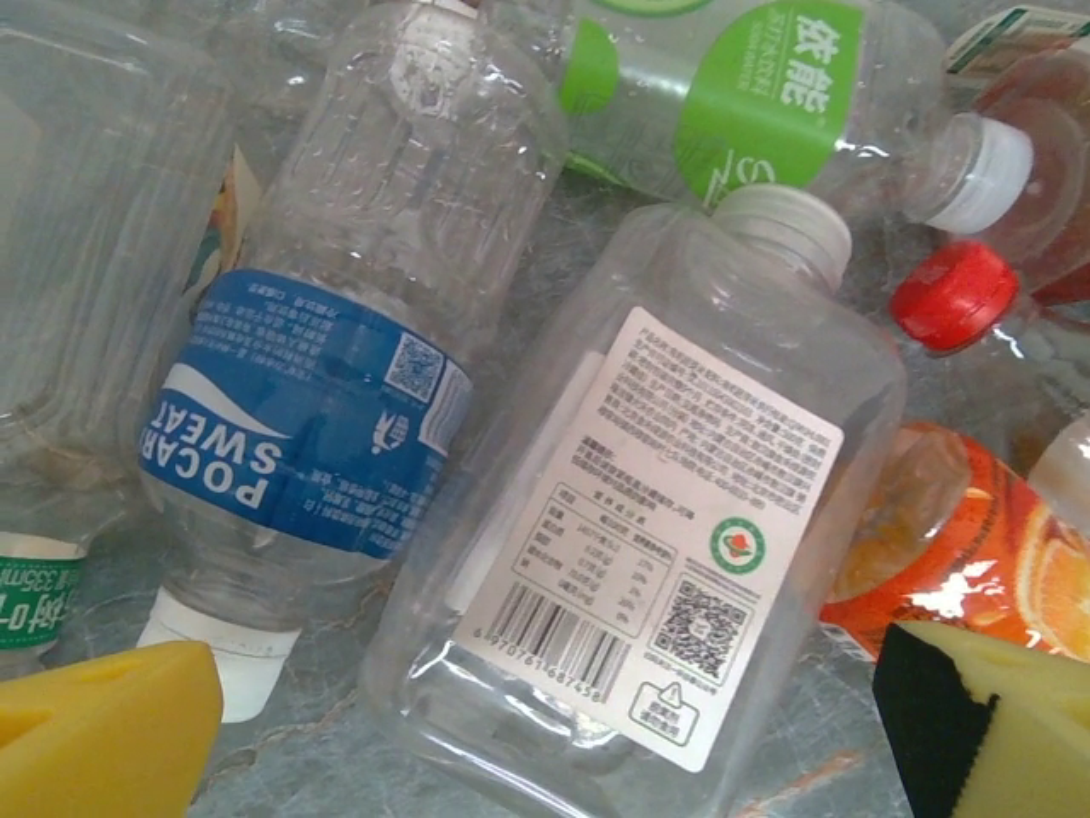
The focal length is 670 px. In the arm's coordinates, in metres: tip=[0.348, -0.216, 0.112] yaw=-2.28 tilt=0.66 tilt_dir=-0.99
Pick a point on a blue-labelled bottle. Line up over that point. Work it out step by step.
Blue-labelled bottle: at (309, 413)
Spot straight below the gripper: (499, 616)
Gap right in the image ≈ -0.038 m
Gap up in the image ≈ 0.040 m
Image right, in the arm's axes = (cos(yaw), sin(yaw)) = (cos(-2.28), sin(-2.28)) = (-0.651, -0.759)
Image up, in the arm's axes = (-sin(yaw), cos(yaw)) = (0.759, -0.651)
Move = gap right * image right + gap up * image up = -0.038 * (-0.651, -0.759) + 0.040 * (0.759, -0.651) = (0.055, 0.003) m
Target = tip + move = (0.348, -0.216) + (0.055, 0.003) = (0.403, -0.213) m
Distance to move = sqrt(0.055^2 + 0.003^2) = 0.055 m
Lined up already (within 0.02 m)? 0.055 >= 0.02, so no
